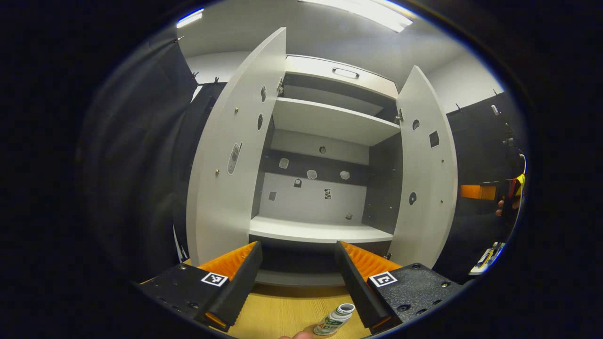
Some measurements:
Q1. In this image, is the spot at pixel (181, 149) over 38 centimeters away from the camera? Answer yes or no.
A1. Yes.

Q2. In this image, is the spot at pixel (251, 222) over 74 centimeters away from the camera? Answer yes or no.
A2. No.

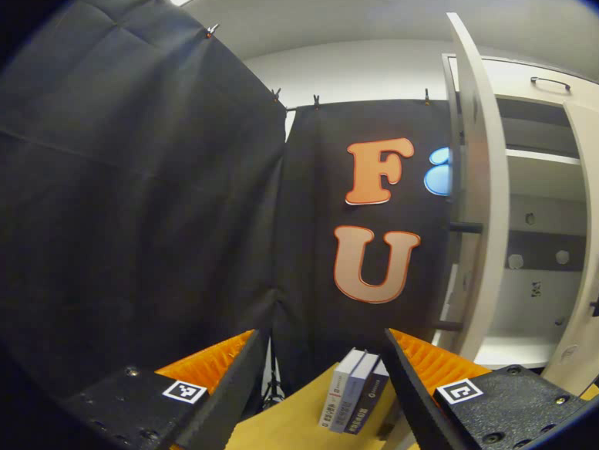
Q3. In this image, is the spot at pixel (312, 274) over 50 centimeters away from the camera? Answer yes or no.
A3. Yes.

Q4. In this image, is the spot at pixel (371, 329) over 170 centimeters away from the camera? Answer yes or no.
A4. No.

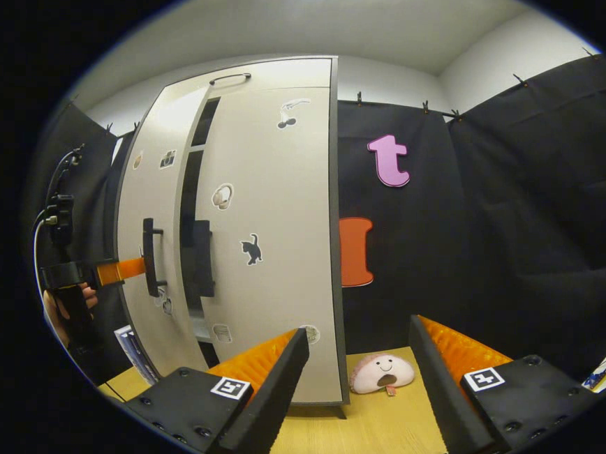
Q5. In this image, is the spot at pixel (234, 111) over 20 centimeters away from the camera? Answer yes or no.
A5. Yes.

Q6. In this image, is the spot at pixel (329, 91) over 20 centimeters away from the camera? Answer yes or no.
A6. Yes.

